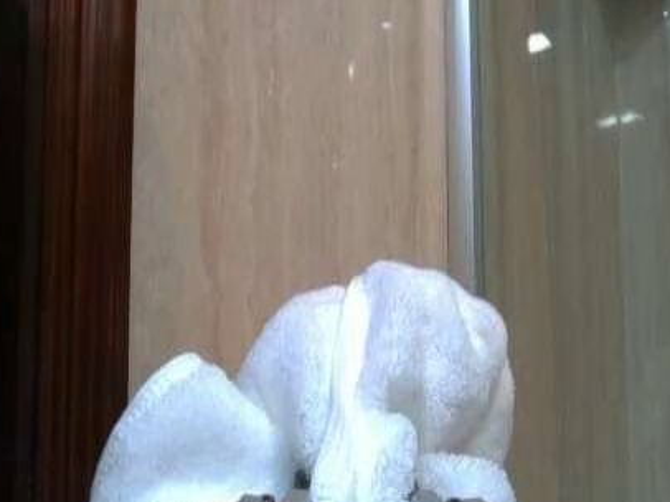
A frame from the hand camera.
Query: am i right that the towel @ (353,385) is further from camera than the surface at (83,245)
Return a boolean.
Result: False
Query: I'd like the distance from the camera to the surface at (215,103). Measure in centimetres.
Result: I'd estimate 53.0 centimetres.
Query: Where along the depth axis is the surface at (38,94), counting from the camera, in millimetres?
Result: Approximately 416 millimetres.
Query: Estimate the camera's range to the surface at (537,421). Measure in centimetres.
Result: Approximately 71.7 centimetres.
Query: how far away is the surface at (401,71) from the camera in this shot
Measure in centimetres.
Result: Approximately 76.0 centimetres.
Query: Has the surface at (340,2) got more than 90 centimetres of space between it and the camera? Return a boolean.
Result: False
